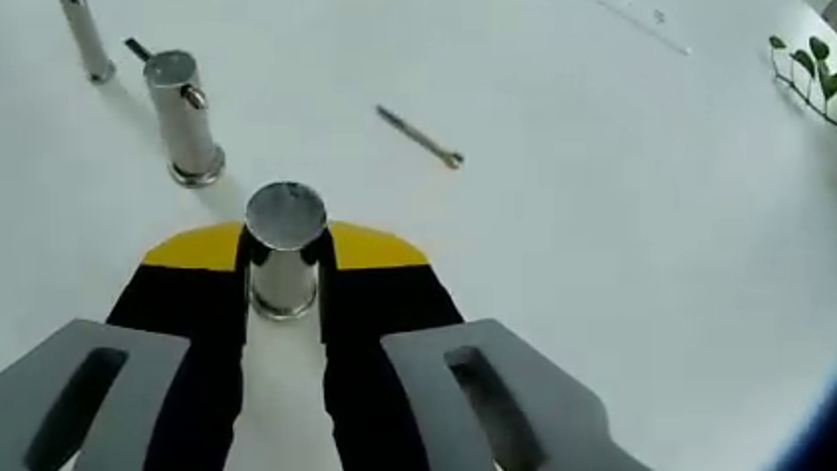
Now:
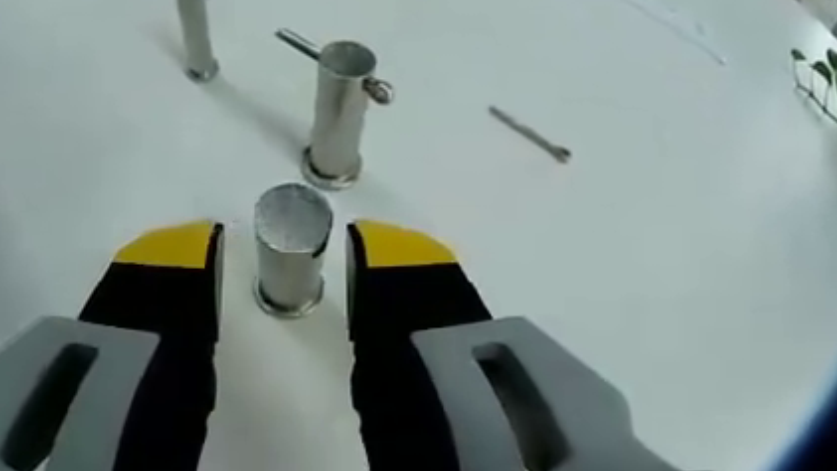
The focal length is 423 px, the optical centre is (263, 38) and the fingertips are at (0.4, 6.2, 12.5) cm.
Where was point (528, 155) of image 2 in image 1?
[416, 158]
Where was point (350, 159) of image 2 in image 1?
[209, 156]
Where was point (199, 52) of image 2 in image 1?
[92, 56]
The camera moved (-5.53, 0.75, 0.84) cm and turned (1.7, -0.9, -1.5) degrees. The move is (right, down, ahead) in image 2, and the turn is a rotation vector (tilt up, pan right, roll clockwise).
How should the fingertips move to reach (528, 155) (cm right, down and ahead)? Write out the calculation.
Same point in image 1: (416, 158)
Lens distortion: too large to triangulate
Estimated depth ≈ 17.3 cm
Right of the camera ≈ 13.0 cm
Down from the camera ≈ 5.8 cm
From the fingertips = (right, down, depth) − fingertips = (13.0, 5.8, 17.3) − (0.4, 6.2, 12.5) = (12.6, -0.4, 4.8) cm
Between the fingers? no
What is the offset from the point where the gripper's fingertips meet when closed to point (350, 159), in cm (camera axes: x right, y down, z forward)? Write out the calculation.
Same point in image 1: (209, 156)
Lens distortion: small
Without the rotation = (209, 156) rotated by (-1.7, 0.9, 1.5) degrees = (212, 168)
Shift in x = 212 − 350 = -138 px
Pixels from centre = 212 − 263 = -51 px
Depth = (focal length × move right − pixels from centre × move ahead) ÷ shift = (423 × (-5.53) − (-51) × 0.84) ÷ (-138) = (-2339.19 − (-42.84)) ÷ (-138) = -2296.35 ÷ (-138) = 16.6 cm
Right of the camera ≈ 3.6 cm
Down from the camera ≈ 5.0 cm
From the fingertips = (right, down, depth) − fingertips = (3.6, 5.0, 16.6) − (0.4, 6.2, 12.5) = (3.2, -1.2, 4.1) cm
Between the fingers? no
